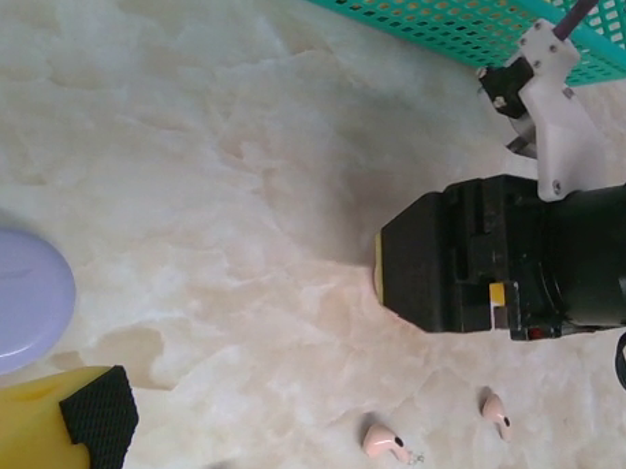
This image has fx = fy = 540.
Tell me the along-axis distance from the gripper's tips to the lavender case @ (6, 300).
approximately 0.071 m
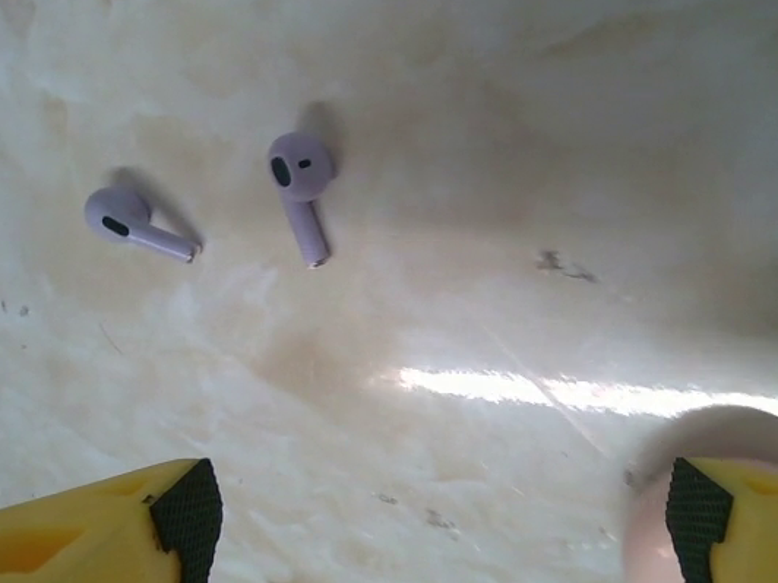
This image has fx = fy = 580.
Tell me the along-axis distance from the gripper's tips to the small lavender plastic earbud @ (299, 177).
approximately 0.054 m
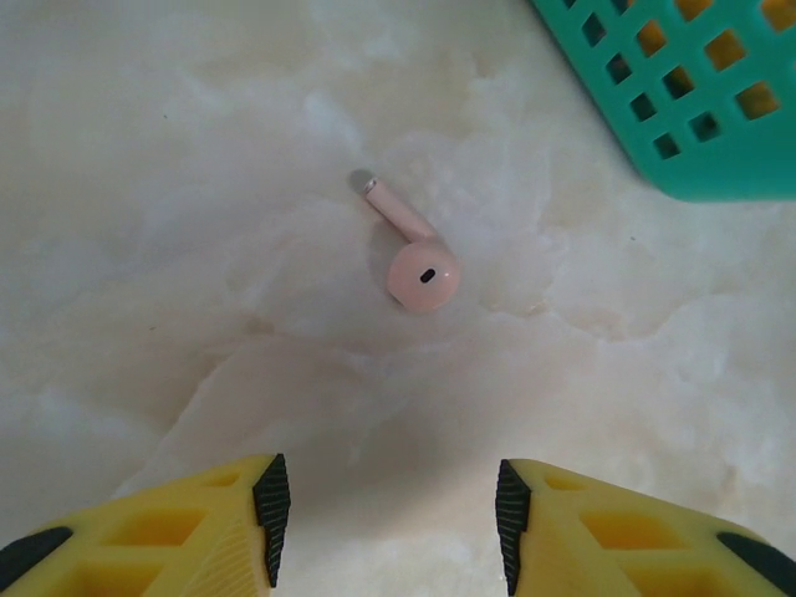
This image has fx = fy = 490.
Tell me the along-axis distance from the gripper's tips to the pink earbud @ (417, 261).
approximately 0.038 m
